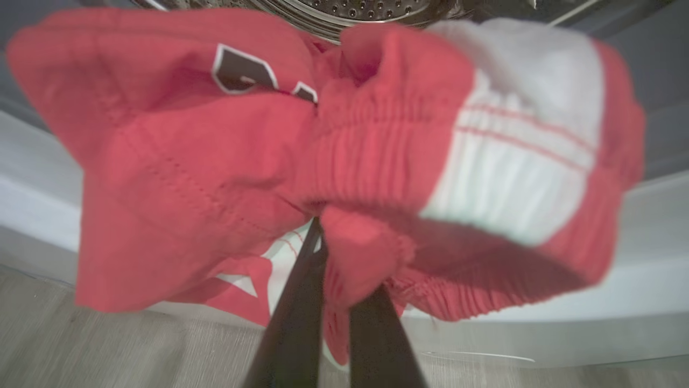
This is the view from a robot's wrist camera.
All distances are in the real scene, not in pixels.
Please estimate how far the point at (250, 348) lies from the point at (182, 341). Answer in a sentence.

The distance from the point at (250, 348) to the point at (182, 341) is 0.093 m.

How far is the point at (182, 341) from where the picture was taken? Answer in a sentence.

The camera is separated from the point at (182, 341) by 0.354 m.

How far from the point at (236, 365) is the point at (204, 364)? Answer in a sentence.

Measured point to point, the point at (204, 364) and the point at (236, 365) are 0.042 m apart.

